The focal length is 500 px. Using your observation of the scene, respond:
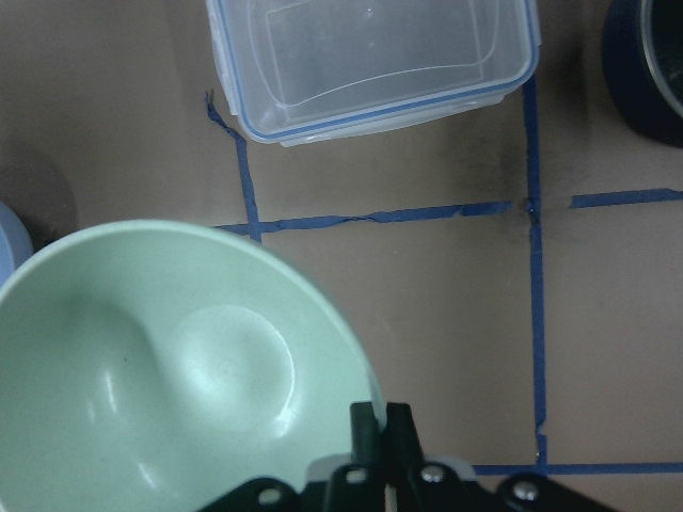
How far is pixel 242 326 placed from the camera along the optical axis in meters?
0.20

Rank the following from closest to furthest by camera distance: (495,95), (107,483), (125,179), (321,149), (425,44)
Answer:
1. (107,483)
2. (495,95)
3. (425,44)
4. (321,149)
5. (125,179)

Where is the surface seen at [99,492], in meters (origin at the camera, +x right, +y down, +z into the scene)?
(-0.096, 0.093, 0.194)

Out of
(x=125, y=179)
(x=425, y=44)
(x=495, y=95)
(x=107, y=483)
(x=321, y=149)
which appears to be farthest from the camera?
(x=125, y=179)

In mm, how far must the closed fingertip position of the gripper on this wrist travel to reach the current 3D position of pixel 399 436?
28

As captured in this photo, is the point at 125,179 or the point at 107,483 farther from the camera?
the point at 125,179

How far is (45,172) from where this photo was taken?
449mm

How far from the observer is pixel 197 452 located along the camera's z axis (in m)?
0.21

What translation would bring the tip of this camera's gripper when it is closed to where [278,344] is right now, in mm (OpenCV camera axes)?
(-39, -22, 45)

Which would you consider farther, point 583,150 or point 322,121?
point 583,150

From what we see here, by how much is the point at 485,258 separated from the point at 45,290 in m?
0.32

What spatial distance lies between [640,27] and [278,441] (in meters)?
0.32

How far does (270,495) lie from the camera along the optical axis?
0.10 metres

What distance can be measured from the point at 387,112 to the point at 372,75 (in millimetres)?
82

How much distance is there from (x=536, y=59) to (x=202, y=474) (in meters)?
0.30

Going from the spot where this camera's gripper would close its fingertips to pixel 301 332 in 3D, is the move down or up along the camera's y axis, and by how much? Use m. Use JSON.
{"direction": "up", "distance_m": 0.028}

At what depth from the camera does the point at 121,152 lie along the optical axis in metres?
0.44

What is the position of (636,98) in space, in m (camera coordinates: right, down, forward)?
(0.200, -0.109, 0.337)

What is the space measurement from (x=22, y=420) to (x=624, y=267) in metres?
0.41

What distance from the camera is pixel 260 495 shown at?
104 millimetres

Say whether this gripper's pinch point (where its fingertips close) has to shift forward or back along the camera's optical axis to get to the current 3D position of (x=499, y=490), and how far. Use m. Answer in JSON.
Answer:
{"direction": "back", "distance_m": 0.054}

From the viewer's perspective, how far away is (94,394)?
20.2 cm

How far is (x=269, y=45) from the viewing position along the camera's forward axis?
0.40 m

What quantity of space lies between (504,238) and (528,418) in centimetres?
16.1

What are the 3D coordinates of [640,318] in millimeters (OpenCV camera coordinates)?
(241, 49, 401)

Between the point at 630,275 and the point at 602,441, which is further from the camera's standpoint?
the point at 602,441

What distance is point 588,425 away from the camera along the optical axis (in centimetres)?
42.4
